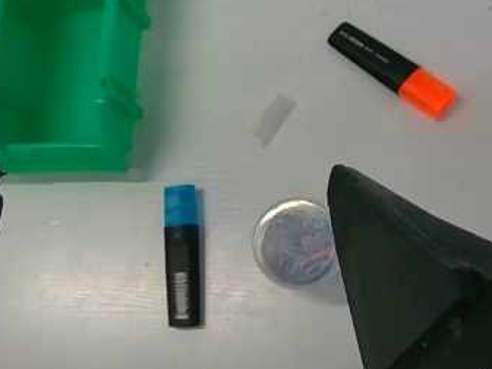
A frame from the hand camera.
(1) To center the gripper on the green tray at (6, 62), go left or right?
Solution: left
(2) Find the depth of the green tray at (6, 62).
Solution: approx. 496 mm
